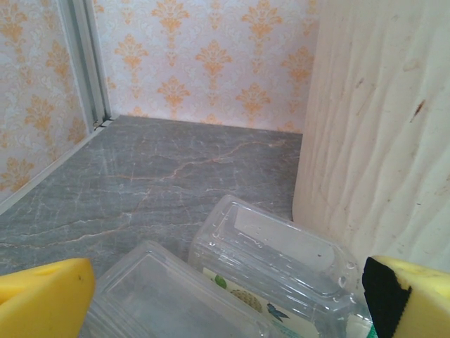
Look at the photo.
Q1. Give the up/down error between the gripper's forward axis and the bin @ (x=380, y=141), measured in the wrist camera view.
(A) 0.8 inches up
(B) 0.8 inches down
A1. (A)

Q2. From the wrist camera, does the bin @ (x=380, y=141) show up left or right of the gripper?
(A) left
(B) right
A2. (B)

Q3. Distance from the jaw tips to the bin @ (x=380, y=141) along the approach axis?
(A) 2.9 inches
(B) 1.9 inches
A3. (A)

